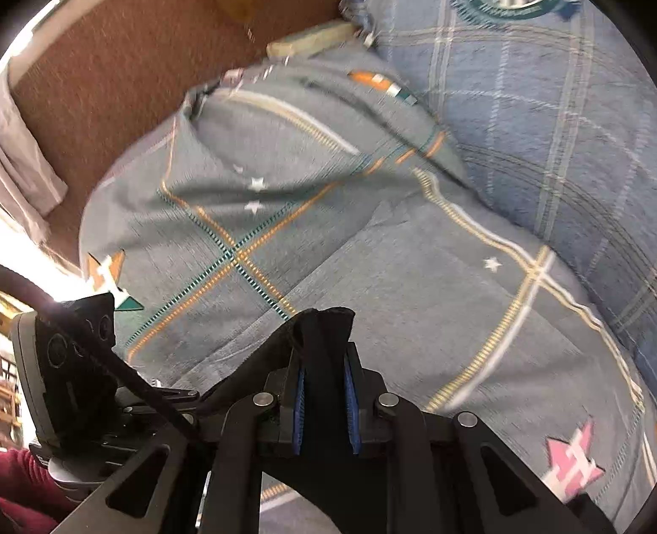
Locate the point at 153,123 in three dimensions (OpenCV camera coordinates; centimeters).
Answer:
(-26.7, -22.7, 29.2)

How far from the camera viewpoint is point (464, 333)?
0.193 meters

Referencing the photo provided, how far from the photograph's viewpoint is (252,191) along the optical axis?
0.215 m

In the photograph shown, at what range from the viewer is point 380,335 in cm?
21.2

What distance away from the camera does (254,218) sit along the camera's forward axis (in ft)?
0.742

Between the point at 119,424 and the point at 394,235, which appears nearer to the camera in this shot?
the point at 119,424

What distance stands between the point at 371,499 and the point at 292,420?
0.081 meters

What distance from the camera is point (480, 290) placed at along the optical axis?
0.209 m

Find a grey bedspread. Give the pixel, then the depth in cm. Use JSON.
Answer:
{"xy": [367, 251], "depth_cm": 25.5}

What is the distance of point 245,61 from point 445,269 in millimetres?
395

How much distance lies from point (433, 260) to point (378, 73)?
0.229 m

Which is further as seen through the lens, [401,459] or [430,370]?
[430,370]

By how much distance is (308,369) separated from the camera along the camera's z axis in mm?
105

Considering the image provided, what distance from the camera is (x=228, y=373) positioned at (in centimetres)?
22.0

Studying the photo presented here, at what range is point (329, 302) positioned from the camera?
0.783 ft

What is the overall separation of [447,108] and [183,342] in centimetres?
37.6

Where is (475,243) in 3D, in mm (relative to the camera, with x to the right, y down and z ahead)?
(151, -25, 237)

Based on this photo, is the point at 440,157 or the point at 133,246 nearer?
the point at 133,246

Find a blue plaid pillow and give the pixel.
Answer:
(558, 128)
